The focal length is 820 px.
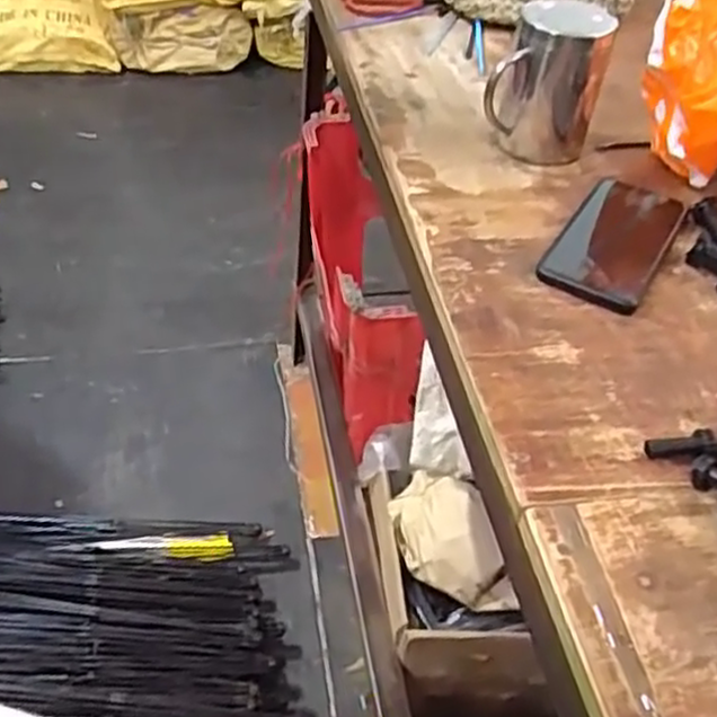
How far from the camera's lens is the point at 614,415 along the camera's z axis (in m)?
0.502

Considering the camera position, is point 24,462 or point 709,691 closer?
point 709,691

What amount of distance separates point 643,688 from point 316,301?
1.041m

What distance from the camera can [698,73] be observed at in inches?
24.04

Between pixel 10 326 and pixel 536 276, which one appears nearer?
pixel 536 276

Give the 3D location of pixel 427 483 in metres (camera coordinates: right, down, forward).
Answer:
(0.084, 0.150, 1.020)

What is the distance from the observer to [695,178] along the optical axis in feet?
2.247

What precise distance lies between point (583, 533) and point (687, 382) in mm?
146

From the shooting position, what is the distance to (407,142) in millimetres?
712

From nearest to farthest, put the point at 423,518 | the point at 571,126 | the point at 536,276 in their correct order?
the point at 536,276 → the point at 571,126 → the point at 423,518

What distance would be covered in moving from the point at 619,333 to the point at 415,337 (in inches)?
16.89

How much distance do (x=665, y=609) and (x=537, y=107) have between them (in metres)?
0.440

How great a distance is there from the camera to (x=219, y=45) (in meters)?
2.201

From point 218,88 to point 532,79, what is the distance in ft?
5.545

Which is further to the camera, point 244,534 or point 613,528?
point 244,534

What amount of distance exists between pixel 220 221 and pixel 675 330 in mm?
1381

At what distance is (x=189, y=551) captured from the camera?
1218mm

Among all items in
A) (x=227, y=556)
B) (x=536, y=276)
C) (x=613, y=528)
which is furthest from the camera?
(x=227, y=556)

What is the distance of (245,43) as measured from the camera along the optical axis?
2.206 metres

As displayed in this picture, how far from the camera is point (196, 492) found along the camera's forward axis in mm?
1310

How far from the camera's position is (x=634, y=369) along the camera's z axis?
530 mm

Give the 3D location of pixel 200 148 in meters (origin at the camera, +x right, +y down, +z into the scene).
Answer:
(-0.407, -0.541, 2.057)

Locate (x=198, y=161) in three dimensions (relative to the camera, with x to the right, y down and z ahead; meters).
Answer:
(-0.405, -0.500, 2.033)
